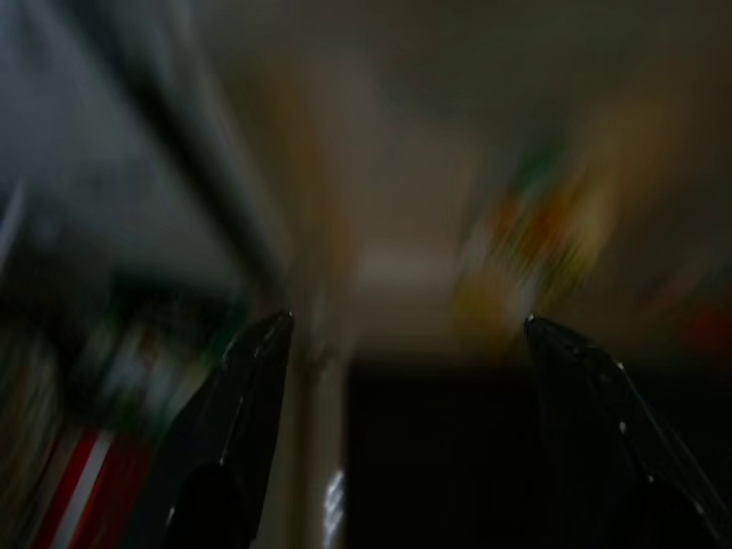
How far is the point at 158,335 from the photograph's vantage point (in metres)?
0.48

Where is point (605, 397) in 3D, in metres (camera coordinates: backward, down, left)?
(-0.077, 0.020, -0.039)

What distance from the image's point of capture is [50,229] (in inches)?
17.24

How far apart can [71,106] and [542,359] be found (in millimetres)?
327

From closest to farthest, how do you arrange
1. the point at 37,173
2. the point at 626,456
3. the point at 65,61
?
the point at 626,456 → the point at 65,61 → the point at 37,173

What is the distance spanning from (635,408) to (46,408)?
19.61 inches

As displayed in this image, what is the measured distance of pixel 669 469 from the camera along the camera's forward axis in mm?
66

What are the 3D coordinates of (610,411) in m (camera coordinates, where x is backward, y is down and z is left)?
(-0.075, 0.022, -0.039)

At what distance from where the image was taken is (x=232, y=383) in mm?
78

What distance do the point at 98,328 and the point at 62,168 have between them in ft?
0.63

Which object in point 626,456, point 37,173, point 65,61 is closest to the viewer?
point 626,456

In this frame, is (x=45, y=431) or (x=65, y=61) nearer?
(x=65, y=61)

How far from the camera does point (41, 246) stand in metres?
0.46

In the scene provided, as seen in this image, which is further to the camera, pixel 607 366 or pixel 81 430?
pixel 81 430

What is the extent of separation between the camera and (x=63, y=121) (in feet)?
1.02

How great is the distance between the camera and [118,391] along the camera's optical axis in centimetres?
45.3

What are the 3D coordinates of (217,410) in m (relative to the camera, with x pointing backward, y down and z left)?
(-0.074, 0.021, 0.024)

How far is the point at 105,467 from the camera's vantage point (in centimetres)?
41.9

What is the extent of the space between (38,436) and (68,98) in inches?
11.69

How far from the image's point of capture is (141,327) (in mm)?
486

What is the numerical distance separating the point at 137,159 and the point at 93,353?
23.0cm

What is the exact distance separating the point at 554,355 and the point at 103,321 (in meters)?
0.50
